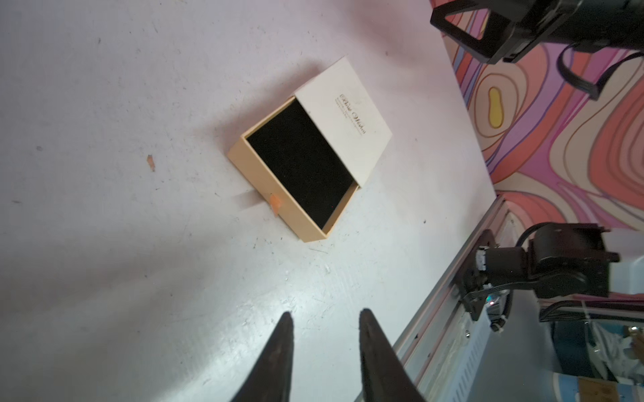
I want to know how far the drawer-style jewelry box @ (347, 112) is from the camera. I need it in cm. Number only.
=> 20.8
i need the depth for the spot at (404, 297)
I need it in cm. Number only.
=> 25.8
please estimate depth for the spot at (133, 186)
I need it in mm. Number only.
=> 127
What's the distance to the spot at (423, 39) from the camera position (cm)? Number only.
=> 46.8
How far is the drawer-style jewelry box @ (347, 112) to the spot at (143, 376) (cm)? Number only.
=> 21.7
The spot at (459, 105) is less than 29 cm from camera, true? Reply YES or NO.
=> NO.
